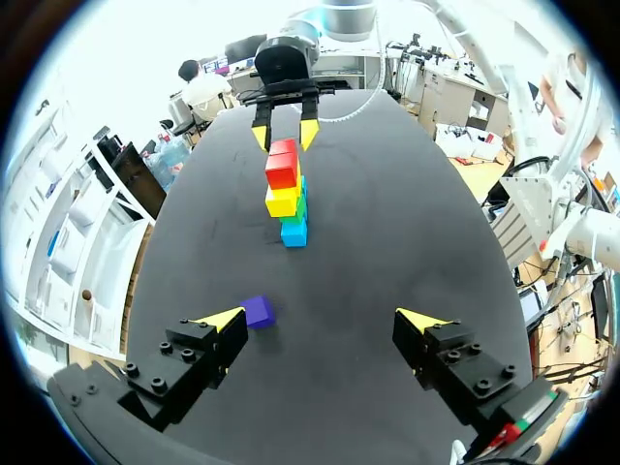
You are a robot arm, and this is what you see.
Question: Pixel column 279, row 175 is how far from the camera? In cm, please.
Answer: 21.4 cm

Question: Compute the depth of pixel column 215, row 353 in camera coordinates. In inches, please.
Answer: 2.6 in

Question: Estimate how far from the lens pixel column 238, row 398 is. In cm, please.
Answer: 17.7 cm

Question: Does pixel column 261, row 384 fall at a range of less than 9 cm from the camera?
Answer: no

